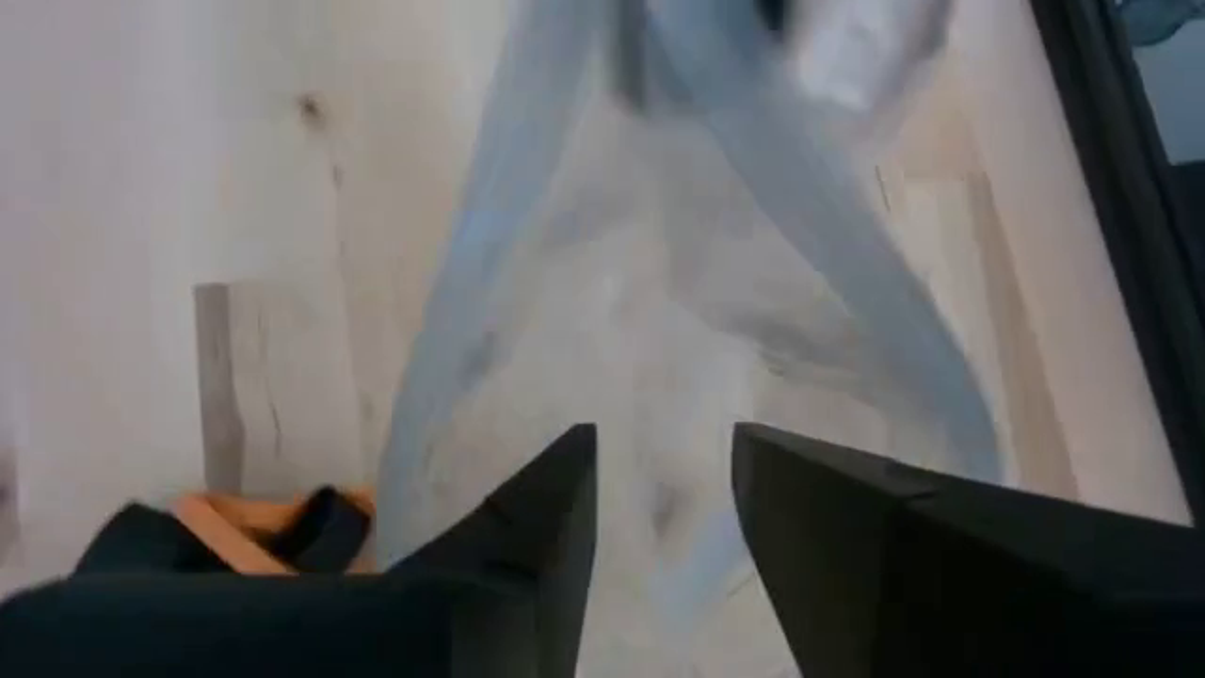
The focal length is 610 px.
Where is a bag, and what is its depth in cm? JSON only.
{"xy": [680, 294], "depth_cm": 21.9}
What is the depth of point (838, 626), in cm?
7.2
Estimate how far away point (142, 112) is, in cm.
19.2
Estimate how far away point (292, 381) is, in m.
0.19
